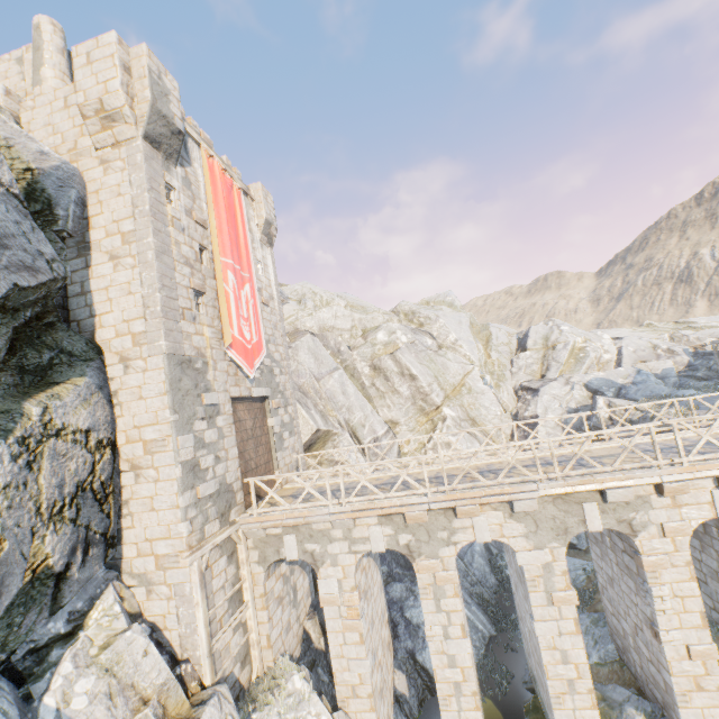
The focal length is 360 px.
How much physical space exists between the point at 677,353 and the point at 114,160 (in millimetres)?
37981

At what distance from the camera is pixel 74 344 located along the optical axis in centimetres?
961

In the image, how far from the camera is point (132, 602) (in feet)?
30.5

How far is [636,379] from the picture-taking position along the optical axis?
25516 mm

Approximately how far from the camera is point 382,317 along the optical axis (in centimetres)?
3228

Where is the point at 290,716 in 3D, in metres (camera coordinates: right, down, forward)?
(-1.86, 9.61, 9.69)

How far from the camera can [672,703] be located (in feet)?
30.8

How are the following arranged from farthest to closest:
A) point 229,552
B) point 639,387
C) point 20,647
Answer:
point 639,387 → point 229,552 → point 20,647

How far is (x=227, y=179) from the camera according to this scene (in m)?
15.2

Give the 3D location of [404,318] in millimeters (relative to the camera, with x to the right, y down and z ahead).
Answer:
(4299, -3875, 33969)

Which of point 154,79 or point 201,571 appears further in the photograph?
point 154,79

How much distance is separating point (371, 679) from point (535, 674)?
557 cm

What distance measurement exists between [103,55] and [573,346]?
32.8 metres

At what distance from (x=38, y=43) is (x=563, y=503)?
24462 mm

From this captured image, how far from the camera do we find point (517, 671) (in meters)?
13.7

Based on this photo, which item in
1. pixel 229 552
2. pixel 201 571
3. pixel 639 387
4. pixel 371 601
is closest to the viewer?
pixel 201 571

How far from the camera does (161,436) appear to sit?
9.71 metres

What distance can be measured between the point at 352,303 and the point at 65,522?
28.1m

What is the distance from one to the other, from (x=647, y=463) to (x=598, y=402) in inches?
562

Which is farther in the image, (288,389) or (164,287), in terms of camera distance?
(288,389)

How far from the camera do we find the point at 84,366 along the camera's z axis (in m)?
9.41

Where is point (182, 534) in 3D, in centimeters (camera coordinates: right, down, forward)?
(-462, 456, 938)

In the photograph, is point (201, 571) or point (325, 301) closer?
point (201, 571)
